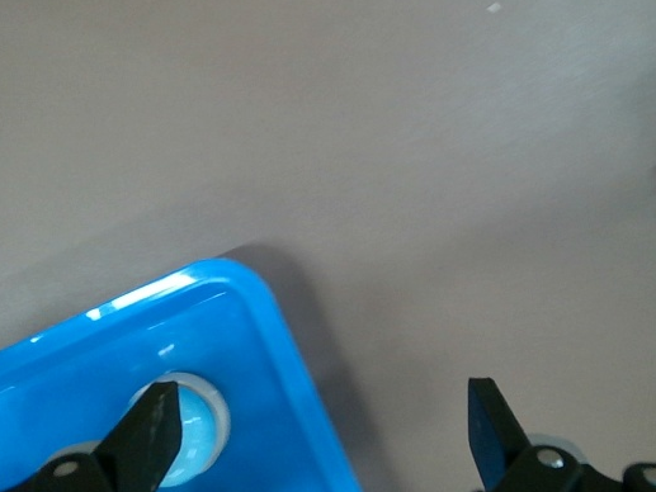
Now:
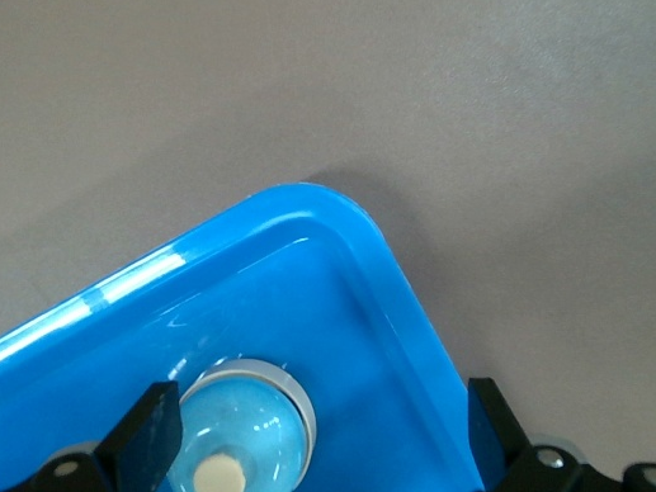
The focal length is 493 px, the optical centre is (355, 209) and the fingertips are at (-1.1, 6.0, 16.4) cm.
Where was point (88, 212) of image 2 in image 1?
[82, 258]
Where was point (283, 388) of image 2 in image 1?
[206, 396]
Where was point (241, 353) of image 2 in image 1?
[178, 368]
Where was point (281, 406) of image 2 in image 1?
[203, 408]
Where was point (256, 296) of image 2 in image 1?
[194, 328]
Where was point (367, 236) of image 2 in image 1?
[265, 300]
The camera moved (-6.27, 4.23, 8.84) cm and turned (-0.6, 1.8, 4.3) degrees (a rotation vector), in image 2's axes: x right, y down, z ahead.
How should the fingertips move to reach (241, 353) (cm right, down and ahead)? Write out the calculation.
Same point in image 1: (178, 368)
Lens distortion: small
Without the rotation = (178, 368) rotated by (0.6, -1.8, -4.3) degrees = (173, 378)
Shift in x = 173 - 241 = -68 px
Pixels from centre = 173 - 355 = -182 px
Depth = (focal length × move right - pixels from centre × move ahead) / shift = (493 × (-6.27) - (-182) × 8.84) / (-68) = (-3091.11 - (-1608.88)) / (-68) = -1482.23 / (-68) = 21.8 cm
Right of the camera = (x - centre x) × depth / focal length = (241 - 355) × 21.8 / 493 = -5.0 cm
Down from the camera = (y - centre y) × depth / focal length = (353 - 209) × 21.8 / 493 = 6.4 cm
From the fingertips = (right, down, depth) - fingertips = (-5.0, 6.4, 21.8) - (-1.1, 6.0, 16.4) = (-3.9, 0.4, 5.4) cm
Between the fingers? no
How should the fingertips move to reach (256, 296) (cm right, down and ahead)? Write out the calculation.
Same point in image 1: (194, 328)
Lens distortion: small
Without the rotation = (194, 328) rotated by (0.6, -1.8, -4.3) degrees = (186, 336)
Shift in x = 186 - 256 = -70 px
Pixels from centre = 186 - 355 = -169 px
Depth = (focal length × move right - pixels from centre × move ahead) / shift = (493 × (-6.27) - (-169) × 8.84) / (-70) = (-3091.11 - (-1493.96)) / (-70) = -1597.15 / (-70) = 22.8 cm
Right of the camera = (x - centre x) × depth / focal length = (256 - 355) × 22.8 / 493 = -4.6 cm
Down from the camera = (y - centre y) × depth / focal length = (296 - 209) × 22.8 / 493 = 4.0 cm
From the fingertips = (right, down, depth) - fingertips = (-4.6, 4.0, 22.8) - (-1.1, 6.0, 16.4) = (-3.5, -2.0, 6.4) cm
Between the fingers? no
